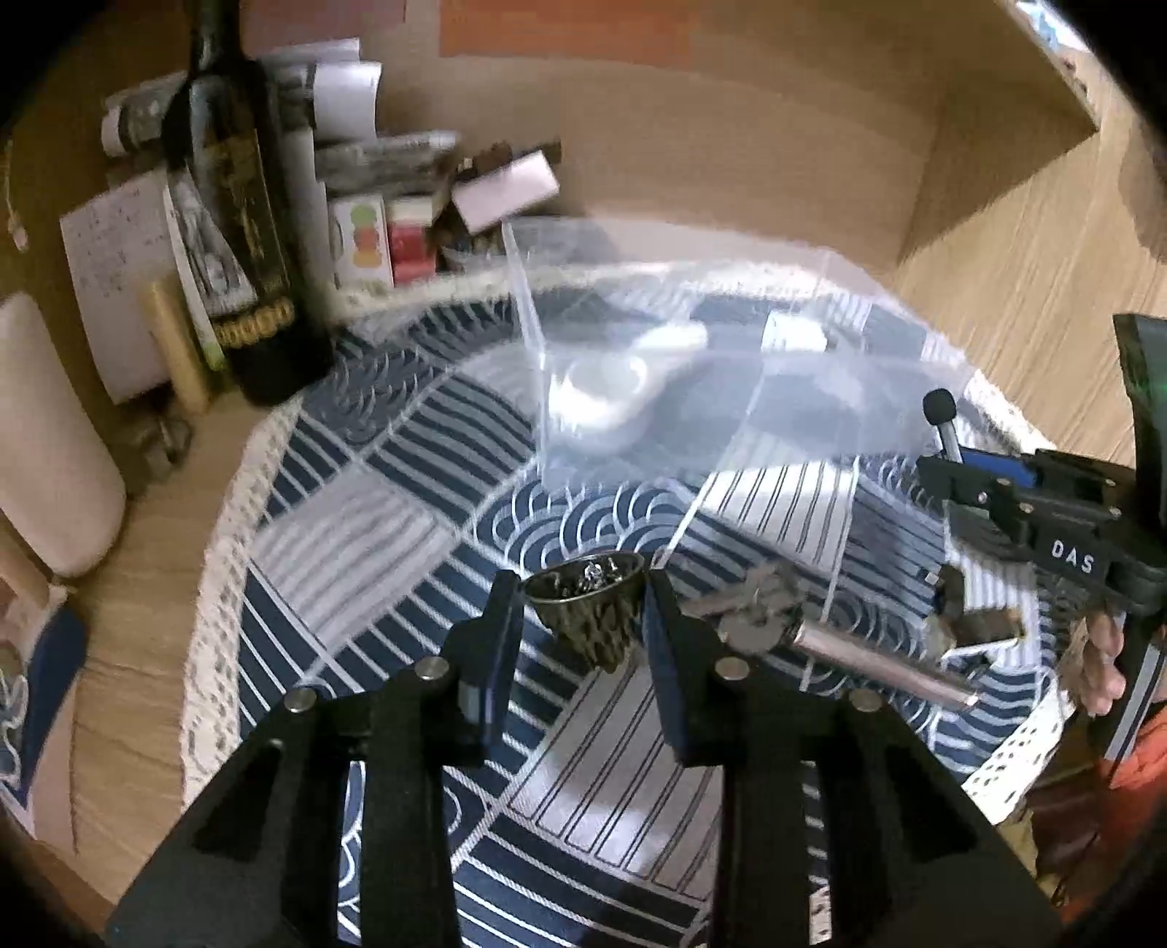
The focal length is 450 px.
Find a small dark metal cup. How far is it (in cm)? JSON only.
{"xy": [588, 611], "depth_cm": 11.2}
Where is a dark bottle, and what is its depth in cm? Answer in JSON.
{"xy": [241, 241], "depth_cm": 15.3}
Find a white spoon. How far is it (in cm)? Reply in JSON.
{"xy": [621, 380], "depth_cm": 15.1}
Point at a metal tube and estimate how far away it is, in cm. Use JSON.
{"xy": [825, 642], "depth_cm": 14.3}
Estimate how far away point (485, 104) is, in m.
0.265
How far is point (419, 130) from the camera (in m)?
0.270
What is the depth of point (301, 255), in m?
0.212
